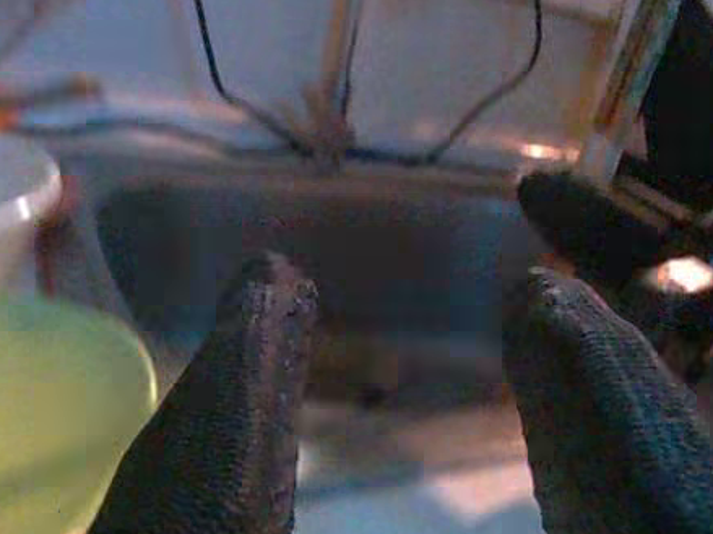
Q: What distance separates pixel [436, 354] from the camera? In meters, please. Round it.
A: 0.66 meters
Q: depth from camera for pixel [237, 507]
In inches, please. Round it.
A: 2 inches
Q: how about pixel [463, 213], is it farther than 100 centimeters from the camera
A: no
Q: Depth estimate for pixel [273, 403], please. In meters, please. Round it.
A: 0.07 meters
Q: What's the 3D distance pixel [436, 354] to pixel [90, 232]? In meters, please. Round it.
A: 0.39 meters
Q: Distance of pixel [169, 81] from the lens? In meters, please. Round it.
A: 0.57 meters
